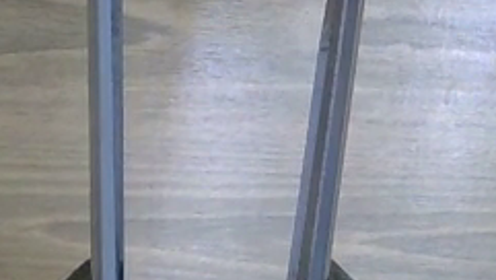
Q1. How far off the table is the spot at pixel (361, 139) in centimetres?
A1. 0

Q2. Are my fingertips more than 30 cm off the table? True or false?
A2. False

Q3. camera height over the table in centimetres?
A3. 24

